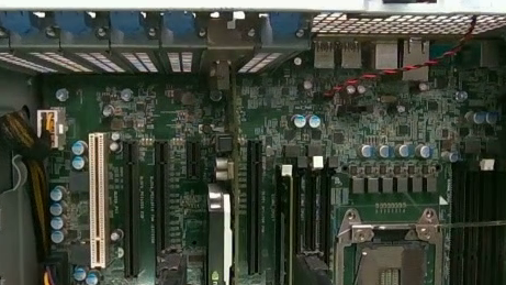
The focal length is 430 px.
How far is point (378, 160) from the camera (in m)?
0.29
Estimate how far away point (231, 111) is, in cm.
26.2
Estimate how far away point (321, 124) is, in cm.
29.2
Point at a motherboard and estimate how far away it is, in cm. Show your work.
Pixel: (299, 157)
Opposite edges: (50, 238), (454, 191)
Apparent size = sqrt((454 - 50)^2 + (238 - 191)^2) = 407 px
Actual size: about 27.5 cm
Depth = focal length * actual size / apparent size = 430 * 27.5 / 407 = 29.1 cm
